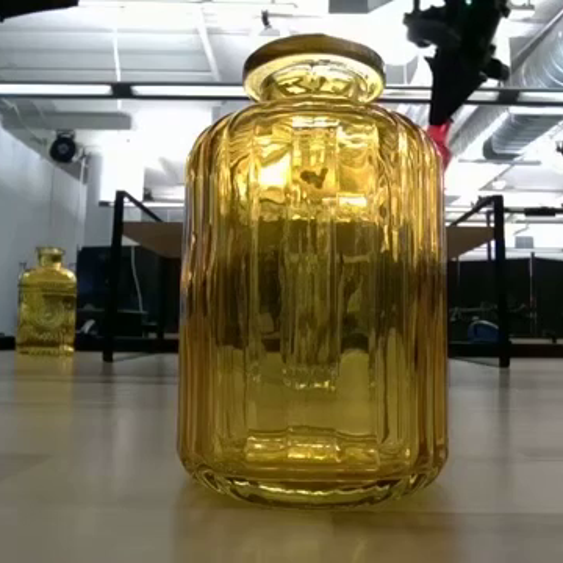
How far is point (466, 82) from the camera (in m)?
0.612
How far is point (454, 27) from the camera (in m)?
0.542
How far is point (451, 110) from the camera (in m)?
0.640
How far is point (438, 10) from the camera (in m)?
0.616
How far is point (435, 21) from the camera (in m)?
0.548
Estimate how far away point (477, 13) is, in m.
0.583
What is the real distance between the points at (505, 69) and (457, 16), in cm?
10.3
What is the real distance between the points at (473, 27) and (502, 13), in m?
0.040
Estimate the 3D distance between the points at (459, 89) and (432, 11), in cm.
9.8
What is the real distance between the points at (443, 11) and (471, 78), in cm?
8.5
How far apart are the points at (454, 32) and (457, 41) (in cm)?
1.4
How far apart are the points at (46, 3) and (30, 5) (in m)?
0.015
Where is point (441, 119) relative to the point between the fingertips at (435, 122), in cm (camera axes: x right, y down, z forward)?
0.6, -0.2, -0.7
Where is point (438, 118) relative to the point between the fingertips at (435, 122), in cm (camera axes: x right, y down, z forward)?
0.1, -0.3, -0.9
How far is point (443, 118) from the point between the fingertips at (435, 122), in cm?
1.2
